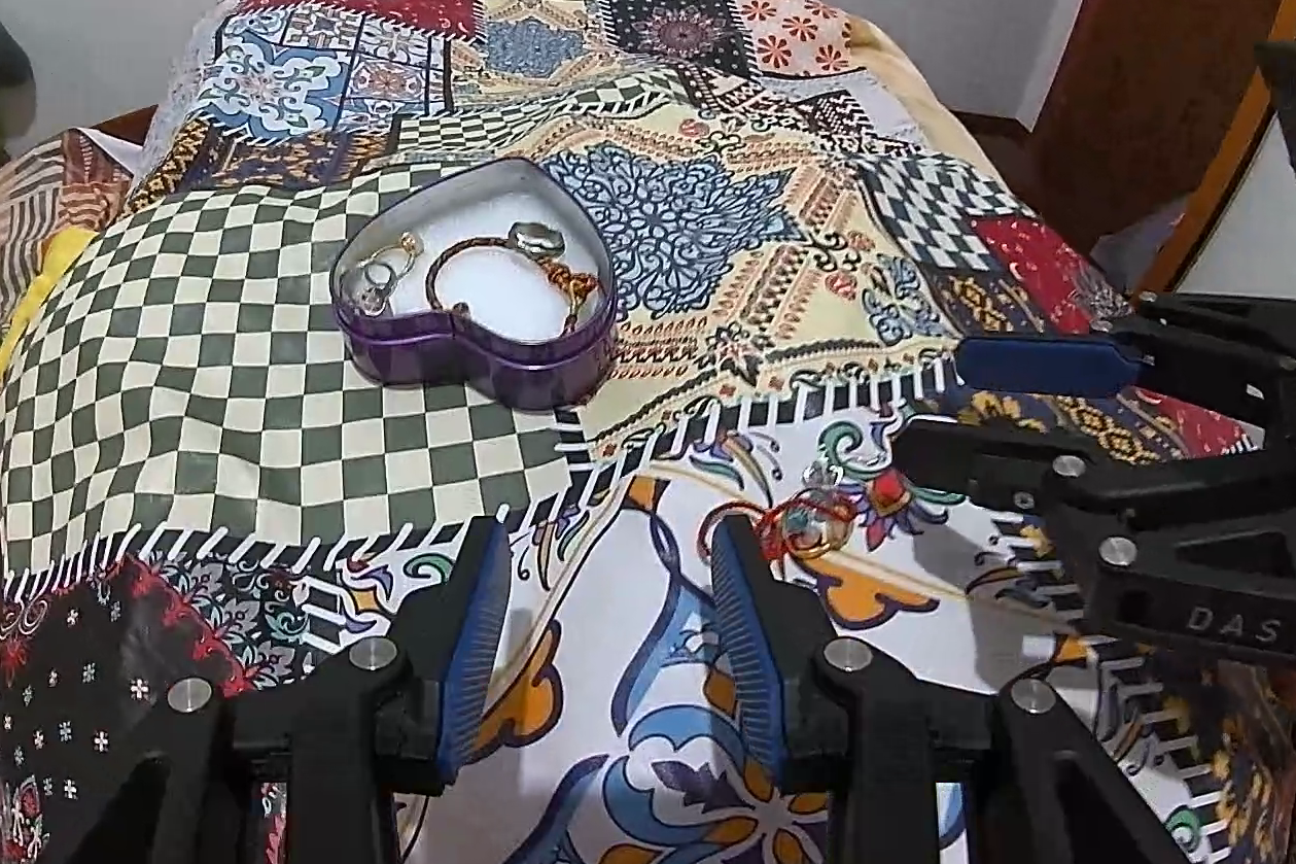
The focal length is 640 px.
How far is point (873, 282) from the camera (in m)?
0.233
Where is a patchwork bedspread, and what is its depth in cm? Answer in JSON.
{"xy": [190, 490], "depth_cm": 16.6}
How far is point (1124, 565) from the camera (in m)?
0.081
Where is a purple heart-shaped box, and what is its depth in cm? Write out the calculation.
Location: (425, 346)
Opposite edges: (349, 343), (609, 257)
Apparent span = √((609 − 349)² + (343 − 257)²) = 274 px
Real span ≈ 9.5 cm
Distance from the camera = focal length × real span / apparent span = 640 × 9.5 / 274 = 22.2 cm
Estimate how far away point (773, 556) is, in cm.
15.4
